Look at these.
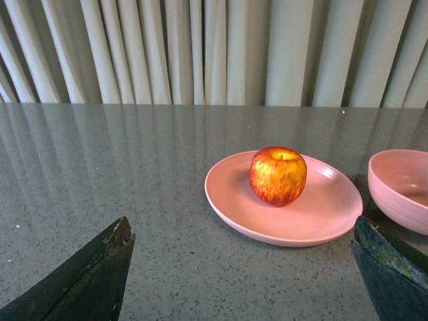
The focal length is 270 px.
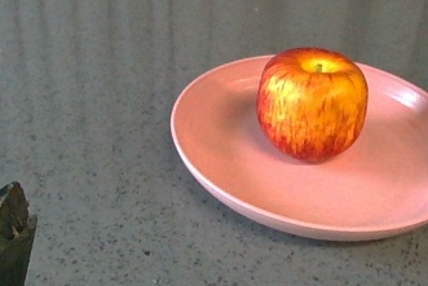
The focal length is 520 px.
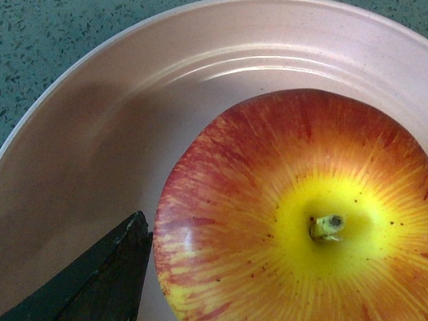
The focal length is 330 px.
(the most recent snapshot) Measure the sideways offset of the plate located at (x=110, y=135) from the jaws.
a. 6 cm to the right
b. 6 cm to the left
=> b. 6 cm to the left
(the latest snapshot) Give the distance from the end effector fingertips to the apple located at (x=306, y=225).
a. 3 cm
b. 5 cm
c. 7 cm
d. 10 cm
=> a. 3 cm
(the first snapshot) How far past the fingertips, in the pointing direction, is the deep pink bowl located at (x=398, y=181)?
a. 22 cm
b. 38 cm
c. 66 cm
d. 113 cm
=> a. 22 cm
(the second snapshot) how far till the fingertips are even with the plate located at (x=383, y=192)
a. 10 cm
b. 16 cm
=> b. 16 cm
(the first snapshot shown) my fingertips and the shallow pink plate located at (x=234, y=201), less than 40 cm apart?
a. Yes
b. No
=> a. Yes
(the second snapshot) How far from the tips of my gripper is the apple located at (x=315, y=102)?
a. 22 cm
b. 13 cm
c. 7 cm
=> a. 22 cm
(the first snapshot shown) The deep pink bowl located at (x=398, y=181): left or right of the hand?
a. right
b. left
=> a. right
